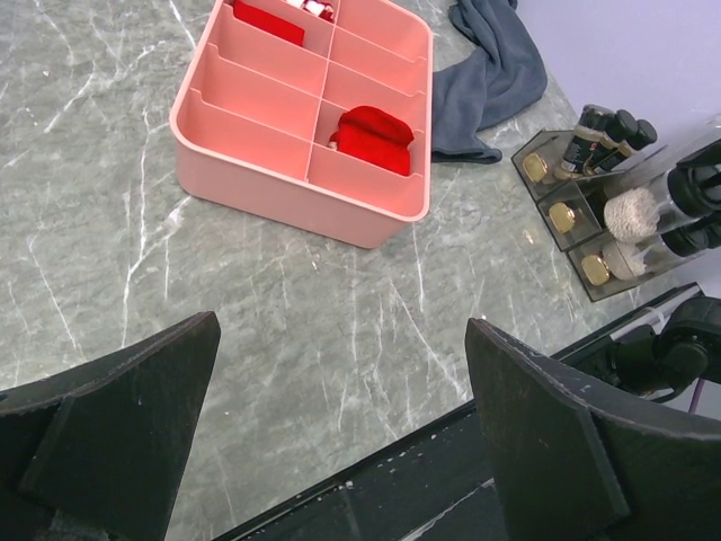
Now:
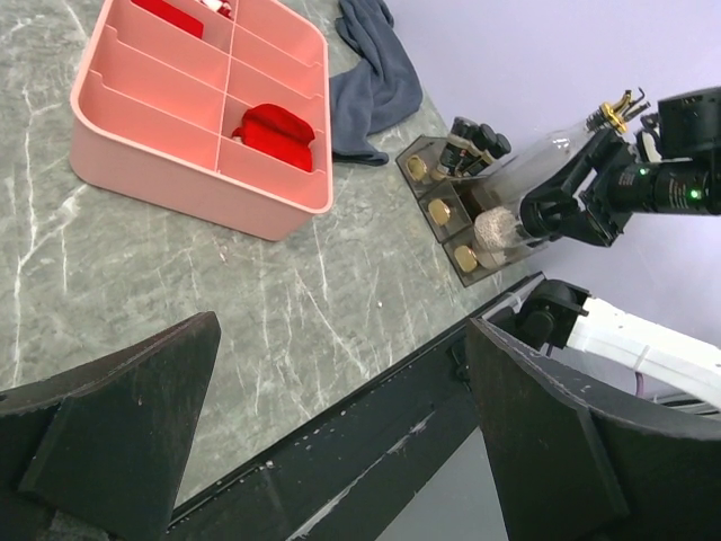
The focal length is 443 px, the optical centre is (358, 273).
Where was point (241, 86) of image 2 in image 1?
[338, 89]
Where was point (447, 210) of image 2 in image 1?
[572, 214]
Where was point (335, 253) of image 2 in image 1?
[435, 260]
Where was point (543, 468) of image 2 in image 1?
on the gripper
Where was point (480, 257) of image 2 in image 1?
[613, 267]
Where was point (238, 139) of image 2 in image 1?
[333, 144]
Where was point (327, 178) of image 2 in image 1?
[424, 182]
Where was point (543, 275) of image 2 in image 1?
[698, 287]
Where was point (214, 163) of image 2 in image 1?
[304, 173]
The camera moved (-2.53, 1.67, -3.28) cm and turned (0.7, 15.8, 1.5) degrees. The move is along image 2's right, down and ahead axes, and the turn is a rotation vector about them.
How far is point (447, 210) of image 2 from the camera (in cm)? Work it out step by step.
Same point in image 1: (572, 214)
Lens distortion: small
Corrected for the turn = (572, 214) rotated by (-0.7, -15.8, -1.5) degrees = (434, 221)
Parallax in x = 434 − 447 = -13 px
Pixels from centre = 434 − 358 = 76 px
Depth = (focal length × move right − pixels from centre × move ahead) ÷ parallax = (443 × (-2.53) − 76 × (-3.28)) ÷ (-13) = (-1120.79 − (-249.28)) ÷ (-13) = -871.51 ÷ (-13) = 67.0 cm
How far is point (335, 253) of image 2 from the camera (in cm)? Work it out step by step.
Same point in image 1: (435, 260)
Lens distortion: small
Corrected for the turn = (435, 260) rotated by (-0.7, -15.8, -1.5) degrees = (312, 265)
Parallax in x = 312 − 335 = -23 px
Pixels from centre = 312 − 358 = -46 px
Depth = (focal length × move right − pixels from centre × move ahead) ÷ parallax = (443 × (-2.53) − (-46) × (-3.28)) ÷ (-23) = (-1120.79 − 150.88) ÷ (-23) = -1271.67 ÷ (-23) = 55.3 cm
